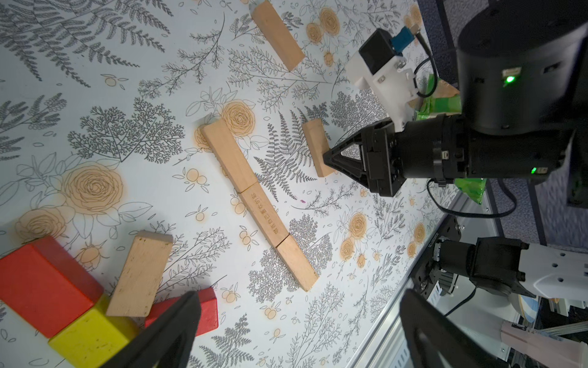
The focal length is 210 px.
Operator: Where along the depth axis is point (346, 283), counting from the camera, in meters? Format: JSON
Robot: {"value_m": 0.324}
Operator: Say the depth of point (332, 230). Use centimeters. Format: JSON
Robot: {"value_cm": 31.3}
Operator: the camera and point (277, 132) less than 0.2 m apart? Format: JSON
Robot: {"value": false}
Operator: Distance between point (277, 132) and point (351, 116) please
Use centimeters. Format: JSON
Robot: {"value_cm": 13.9}
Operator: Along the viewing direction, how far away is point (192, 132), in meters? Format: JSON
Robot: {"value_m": 0.219}
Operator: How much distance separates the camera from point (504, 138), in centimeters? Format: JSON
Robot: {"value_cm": 15.2}
